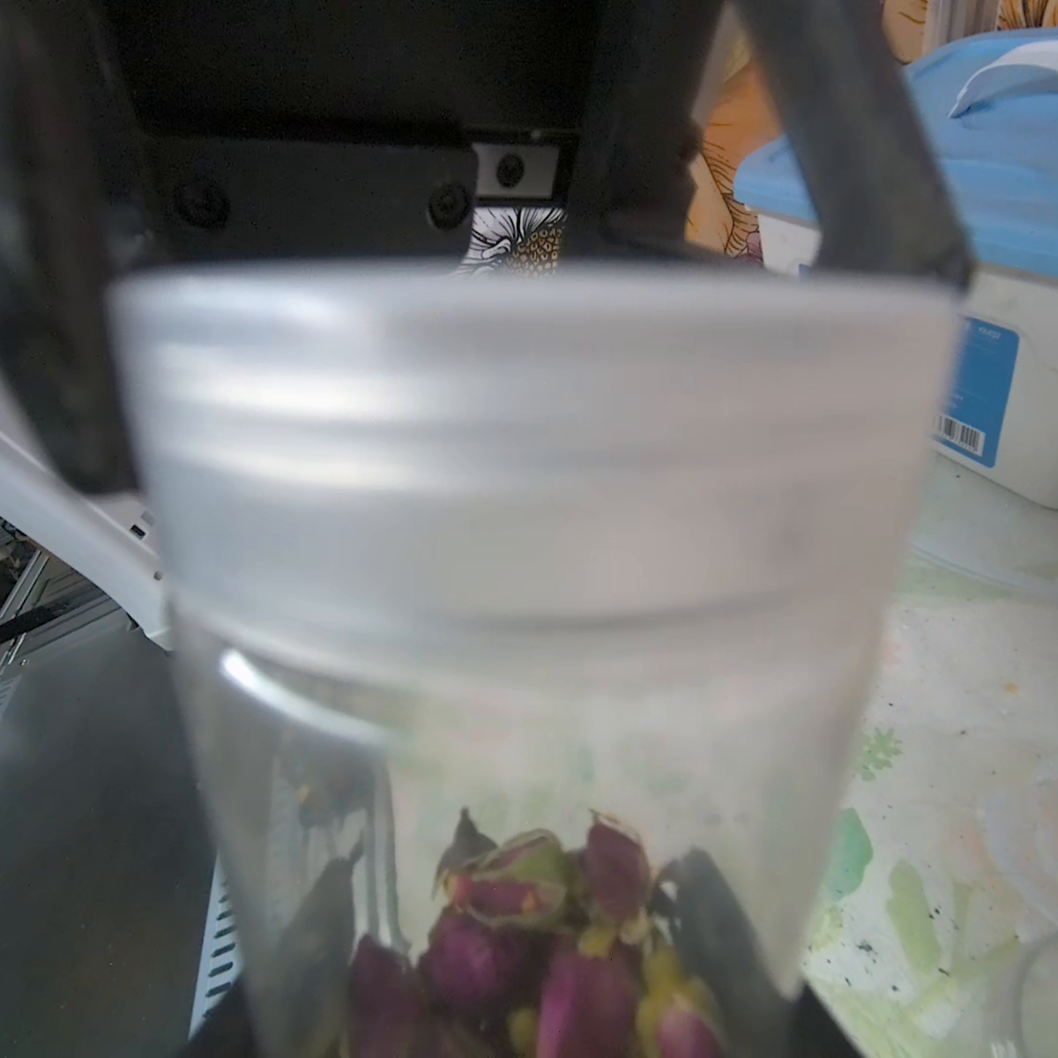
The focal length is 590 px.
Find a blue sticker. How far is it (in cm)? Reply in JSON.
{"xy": [979, 385], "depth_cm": 38.5}
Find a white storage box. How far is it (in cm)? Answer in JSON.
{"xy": [1054, 412], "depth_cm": 35.3}
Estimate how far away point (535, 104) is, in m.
0.106
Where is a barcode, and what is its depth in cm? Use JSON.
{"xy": [961, 435], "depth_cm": 41.6}
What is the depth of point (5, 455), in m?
0.302
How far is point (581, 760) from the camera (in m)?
0.087
